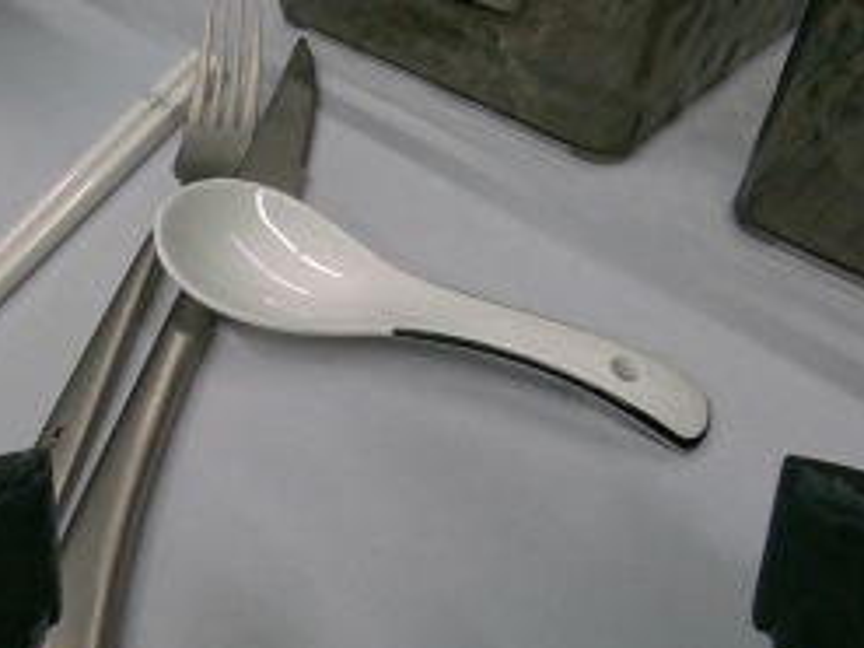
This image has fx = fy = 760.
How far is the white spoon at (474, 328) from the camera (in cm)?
17.7
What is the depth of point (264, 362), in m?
0.19
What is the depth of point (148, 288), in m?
0.21
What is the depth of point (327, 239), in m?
0.20
